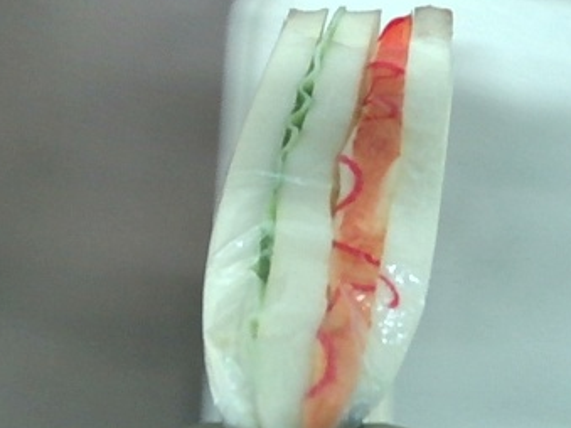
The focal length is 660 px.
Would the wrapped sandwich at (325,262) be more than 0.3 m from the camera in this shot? no
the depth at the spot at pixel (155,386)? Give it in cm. roughly 30.5 cm
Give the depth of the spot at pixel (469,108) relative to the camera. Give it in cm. roughly 24.4 cm
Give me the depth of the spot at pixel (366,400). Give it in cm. roughly 12.7 cm
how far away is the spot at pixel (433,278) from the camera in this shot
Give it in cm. roughly 26.9 cm
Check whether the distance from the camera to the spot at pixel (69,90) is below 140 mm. no
